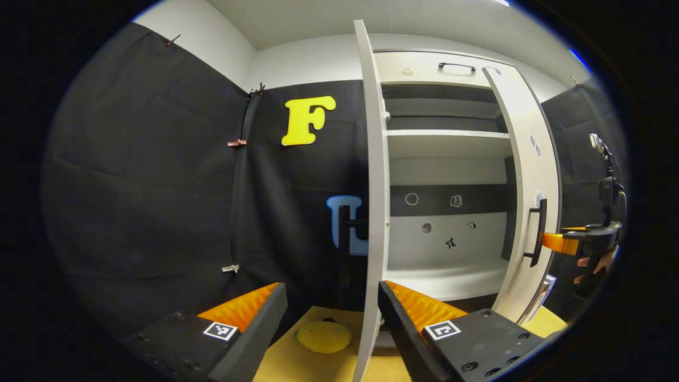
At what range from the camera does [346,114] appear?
93.7 cm

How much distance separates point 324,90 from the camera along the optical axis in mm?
980

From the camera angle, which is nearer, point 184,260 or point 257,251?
point 184,260

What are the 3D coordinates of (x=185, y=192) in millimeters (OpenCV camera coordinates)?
(-605, 7, 604)

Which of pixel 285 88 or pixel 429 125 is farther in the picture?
pixel 285 88

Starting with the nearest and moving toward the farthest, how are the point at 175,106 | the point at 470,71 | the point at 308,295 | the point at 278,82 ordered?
1. the point at 470,71
2. the point at 175,106
3. the point at 308,295
4. the point at 278,82

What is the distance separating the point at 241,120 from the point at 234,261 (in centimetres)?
86.0

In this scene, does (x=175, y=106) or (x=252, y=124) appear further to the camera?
(x=252, y=124)

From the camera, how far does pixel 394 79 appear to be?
0.44 meters

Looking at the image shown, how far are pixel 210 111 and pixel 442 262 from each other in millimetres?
1239

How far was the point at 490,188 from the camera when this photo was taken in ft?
1.95

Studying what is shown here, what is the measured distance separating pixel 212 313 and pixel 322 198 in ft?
2.78

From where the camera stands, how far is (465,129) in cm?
62.2

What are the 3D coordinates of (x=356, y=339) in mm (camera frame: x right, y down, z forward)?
(76, 661, 565)

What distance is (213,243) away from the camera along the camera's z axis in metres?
0.72

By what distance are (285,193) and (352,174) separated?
0.34 m

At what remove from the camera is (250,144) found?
948 millimetres

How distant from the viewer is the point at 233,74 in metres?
1.24

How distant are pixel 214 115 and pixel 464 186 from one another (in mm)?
1132

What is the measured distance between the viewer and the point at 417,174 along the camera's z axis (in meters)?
0.68

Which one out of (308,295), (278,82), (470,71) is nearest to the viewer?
(470,71)

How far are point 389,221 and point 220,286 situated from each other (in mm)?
833

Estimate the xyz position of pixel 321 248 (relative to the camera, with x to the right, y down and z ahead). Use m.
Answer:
(-0.087, 0.312, 0.900)
